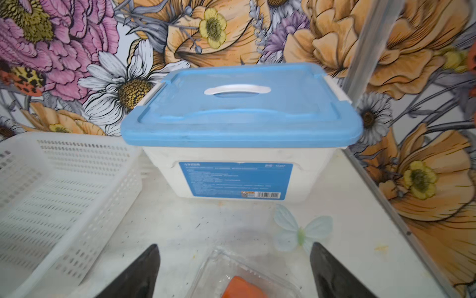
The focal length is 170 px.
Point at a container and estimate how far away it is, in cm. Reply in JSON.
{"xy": [240, 132], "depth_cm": 22.2}
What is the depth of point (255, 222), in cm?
32.0
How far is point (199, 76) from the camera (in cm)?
39.2
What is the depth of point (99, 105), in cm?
47.8
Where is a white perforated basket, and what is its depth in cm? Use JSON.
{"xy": [72, 184], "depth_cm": 41.5}
